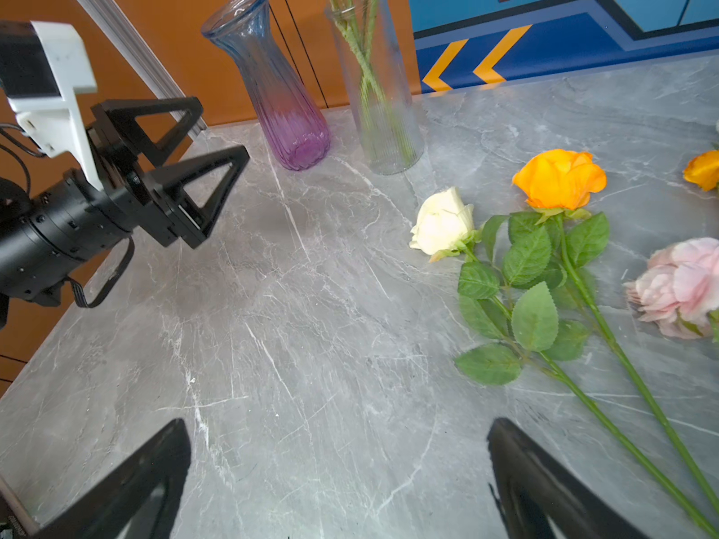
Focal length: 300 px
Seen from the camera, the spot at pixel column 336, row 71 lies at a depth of 57.3 cm.
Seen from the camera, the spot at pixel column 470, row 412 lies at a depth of 27.0 cm.
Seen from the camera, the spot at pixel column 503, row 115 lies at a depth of 43.5 cm.
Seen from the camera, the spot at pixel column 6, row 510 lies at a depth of 35.8 cm.
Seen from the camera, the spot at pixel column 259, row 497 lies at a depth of 28.5 cm.
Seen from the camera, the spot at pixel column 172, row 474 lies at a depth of 8.4 cm.
